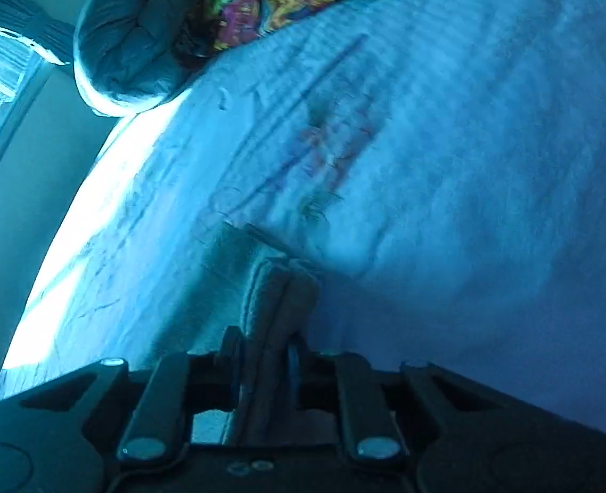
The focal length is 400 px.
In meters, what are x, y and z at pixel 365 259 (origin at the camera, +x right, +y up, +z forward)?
(0.027, -0.006, 0.171)

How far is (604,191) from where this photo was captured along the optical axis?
0.107 metres

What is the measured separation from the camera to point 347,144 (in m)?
0.222

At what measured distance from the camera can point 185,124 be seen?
1.589 ft

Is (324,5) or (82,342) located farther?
(82,342)

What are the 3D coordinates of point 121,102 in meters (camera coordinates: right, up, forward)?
(-0.308, 0.251, 0.603)

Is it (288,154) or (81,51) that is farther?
(81,51)

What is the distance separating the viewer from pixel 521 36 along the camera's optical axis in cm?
15.3

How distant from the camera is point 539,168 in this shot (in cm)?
12.8

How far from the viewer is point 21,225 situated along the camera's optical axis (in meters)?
1.380

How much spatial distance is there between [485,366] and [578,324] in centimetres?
3.4

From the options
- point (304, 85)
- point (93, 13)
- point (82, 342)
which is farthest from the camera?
point (93, 13)

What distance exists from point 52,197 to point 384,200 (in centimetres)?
167.5

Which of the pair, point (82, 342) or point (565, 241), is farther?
point (82, 342)

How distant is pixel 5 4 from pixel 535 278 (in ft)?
6.156

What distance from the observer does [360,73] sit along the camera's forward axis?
247 millimetres

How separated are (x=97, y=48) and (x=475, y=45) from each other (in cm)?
64.4

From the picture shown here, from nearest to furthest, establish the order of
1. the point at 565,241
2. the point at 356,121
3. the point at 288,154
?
the point at 565,241 → the point at 356,121 → the point at 288,154

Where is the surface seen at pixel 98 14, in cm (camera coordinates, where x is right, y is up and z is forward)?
(-35.4, 41.6, 55.0)

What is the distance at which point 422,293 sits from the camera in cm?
14.3

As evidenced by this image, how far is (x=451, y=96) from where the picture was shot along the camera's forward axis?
0.576 ft

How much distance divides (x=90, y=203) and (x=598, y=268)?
877 millimetres

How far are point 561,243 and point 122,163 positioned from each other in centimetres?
72.9
